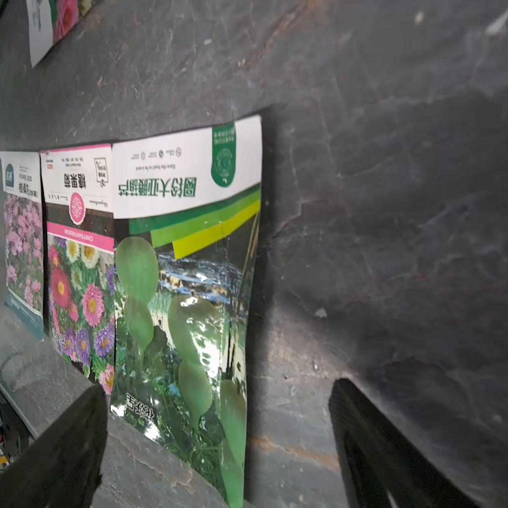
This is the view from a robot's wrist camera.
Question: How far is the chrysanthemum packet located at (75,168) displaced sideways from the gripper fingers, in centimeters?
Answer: Just about 11.2 centimeters left.

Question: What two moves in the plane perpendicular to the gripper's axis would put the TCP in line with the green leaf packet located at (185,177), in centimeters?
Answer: Shift 1.8 centimeters left and 5.1 centimeters up.

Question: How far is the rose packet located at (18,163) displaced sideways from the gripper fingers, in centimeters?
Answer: Just about 20.9 centimeters left.

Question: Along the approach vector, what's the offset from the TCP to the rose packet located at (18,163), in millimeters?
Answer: Approx. 237 millimeters.

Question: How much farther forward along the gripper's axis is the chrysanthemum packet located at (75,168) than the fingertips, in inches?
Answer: About 6.3 inches.

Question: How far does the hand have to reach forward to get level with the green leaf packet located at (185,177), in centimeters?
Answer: 8.6 centimeters along the approach axis.

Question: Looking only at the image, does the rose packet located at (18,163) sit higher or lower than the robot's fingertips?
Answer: The rose packet located at (18,163) is higher in the image.

